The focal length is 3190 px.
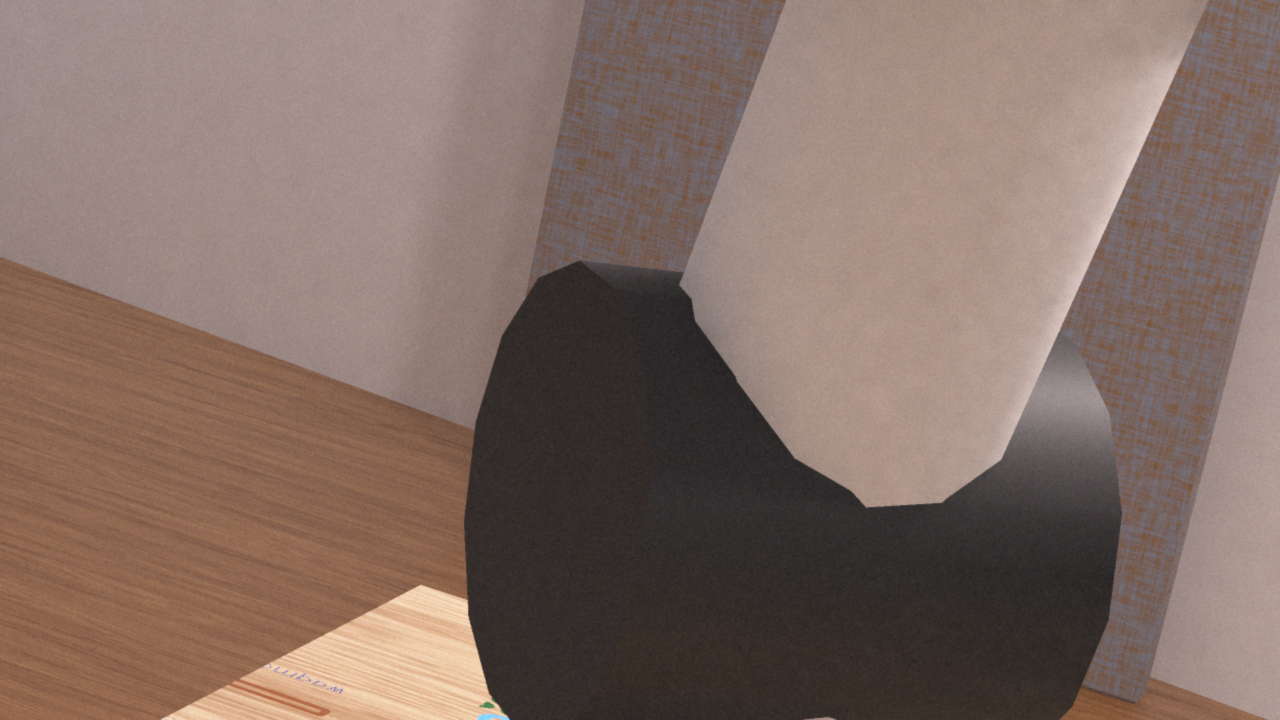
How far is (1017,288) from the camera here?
61.4 cm

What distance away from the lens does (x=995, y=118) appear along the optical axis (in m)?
0.59

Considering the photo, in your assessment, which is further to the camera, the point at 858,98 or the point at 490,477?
the point at 490,477

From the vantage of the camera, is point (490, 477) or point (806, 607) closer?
point (806, 607)

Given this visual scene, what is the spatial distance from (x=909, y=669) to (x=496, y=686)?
9.0 centimetres

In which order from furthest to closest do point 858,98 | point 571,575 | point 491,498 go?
point 491,498 > point 571,575 > point 858,98

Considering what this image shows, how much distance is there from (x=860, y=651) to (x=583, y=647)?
0.06m

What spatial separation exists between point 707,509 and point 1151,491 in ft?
10.69

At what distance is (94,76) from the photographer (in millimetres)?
4724

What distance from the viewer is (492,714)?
3.560ft

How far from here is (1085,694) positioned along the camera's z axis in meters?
3.87

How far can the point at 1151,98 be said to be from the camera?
60.4 centimetres

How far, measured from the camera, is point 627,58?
3.97 meters

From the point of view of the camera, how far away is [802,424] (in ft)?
2.06

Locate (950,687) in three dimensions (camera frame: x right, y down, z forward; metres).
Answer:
(0.064, 0.067, 0.656)

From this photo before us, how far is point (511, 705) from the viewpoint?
0.67m

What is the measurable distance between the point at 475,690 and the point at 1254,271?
9.467 ft

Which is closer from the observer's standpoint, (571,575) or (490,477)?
(571,575)

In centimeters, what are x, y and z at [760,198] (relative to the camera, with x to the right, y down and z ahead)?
(2.4, -3.2, 62.2)

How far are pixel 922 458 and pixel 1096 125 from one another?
0.08 m

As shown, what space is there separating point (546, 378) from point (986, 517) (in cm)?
9.7

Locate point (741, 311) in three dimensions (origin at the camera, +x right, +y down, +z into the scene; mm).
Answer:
(20, -10, 629)

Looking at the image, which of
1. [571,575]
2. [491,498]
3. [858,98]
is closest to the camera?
[858,98]
